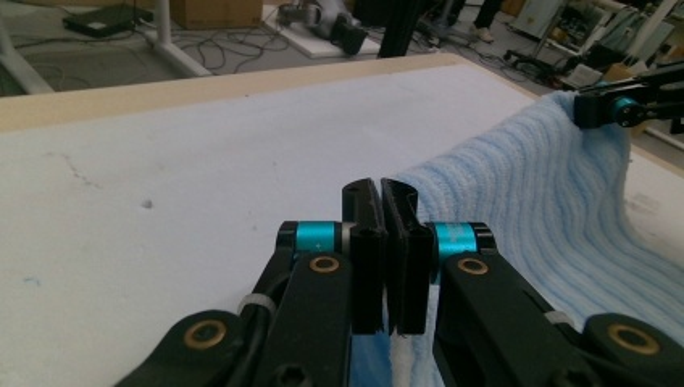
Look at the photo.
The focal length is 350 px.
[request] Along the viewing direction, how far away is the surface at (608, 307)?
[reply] approx. 207mm
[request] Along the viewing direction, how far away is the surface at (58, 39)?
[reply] approx. 1527mm
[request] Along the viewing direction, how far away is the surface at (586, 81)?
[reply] approx. 2823mm
